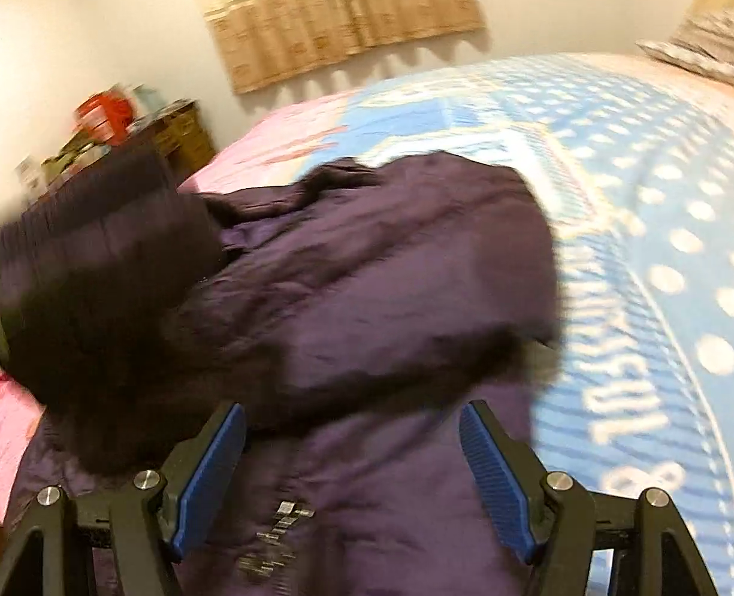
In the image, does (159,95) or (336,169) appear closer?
(336,169)

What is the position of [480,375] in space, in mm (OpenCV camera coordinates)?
(54, 36, 167)

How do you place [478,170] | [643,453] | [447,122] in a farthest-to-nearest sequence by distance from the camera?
1. [447,122]
2. [478,170]
3. [643,453]

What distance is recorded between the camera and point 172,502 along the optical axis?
6.0 cm

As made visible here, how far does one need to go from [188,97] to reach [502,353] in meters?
2.421

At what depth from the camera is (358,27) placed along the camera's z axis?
58.95 inches

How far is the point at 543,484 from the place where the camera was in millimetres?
68

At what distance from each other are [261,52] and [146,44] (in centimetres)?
83.5

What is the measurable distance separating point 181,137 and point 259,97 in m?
0.509

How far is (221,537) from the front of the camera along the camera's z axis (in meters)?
0.130

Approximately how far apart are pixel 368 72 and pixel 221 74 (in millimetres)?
863

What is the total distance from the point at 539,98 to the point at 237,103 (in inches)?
75.22

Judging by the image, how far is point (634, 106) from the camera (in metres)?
0.429

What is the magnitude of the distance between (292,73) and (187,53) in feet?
2.344

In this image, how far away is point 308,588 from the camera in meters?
0.106

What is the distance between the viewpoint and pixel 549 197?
11.54 inches

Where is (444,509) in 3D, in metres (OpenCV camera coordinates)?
(0.031, 0.081, 0.123)

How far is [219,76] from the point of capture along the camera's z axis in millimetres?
1769

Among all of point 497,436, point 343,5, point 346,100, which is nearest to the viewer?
point 497,436

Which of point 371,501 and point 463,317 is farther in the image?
point 463,317

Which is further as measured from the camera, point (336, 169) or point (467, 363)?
point (336, 169)

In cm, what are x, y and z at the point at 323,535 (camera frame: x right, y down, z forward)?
(-1.7, 9.7, 12.7)

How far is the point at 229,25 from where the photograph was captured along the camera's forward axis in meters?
1.513
